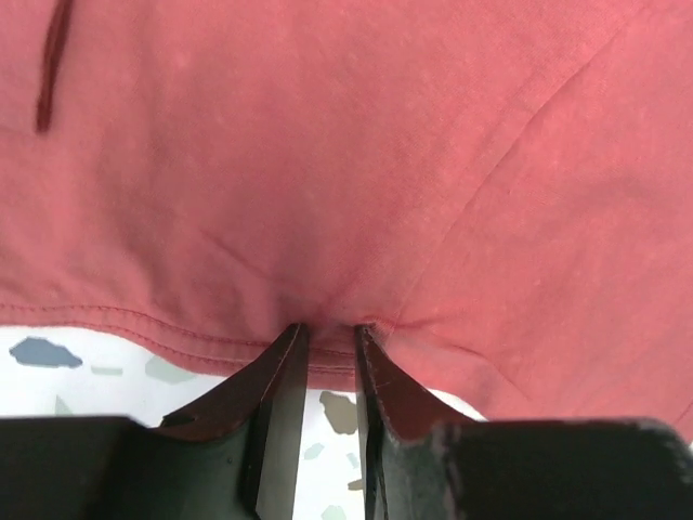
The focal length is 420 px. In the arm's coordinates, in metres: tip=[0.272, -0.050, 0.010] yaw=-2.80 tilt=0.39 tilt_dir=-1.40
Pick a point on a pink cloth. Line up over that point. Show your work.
Pink cloth: at (458, 176)
Where the gripper would land: (330, 331)
Gap right in the image: about 0.041 m
Gap up in the image: about 0.055 m
Image right, in the arm's axes = (cos(yaw), sin(yaw)) = (cos(-2.80), sin(-2.80)) = (-0.942, -0.335)
Image up, in the arm's axes = (-sin(yaw), cos(yaw)) = (0.335, -0.942)
Move = gap right * image right + gap up * image up = 0.041 * (-0.942, -0.335) + 0.055 * (0.335, -0.942) = (-0.020, -0.066) m
Target = tip + move = (0.272, -0.050) + (-0.020, -0.066) = (0.252, -0.116) m
Distance to move = sqrt((-0.020)^2 + (-0.066)^2) = 0.069 m
Lined up before moving (within 0.02 m)? 0.069 >= 0.02, so no
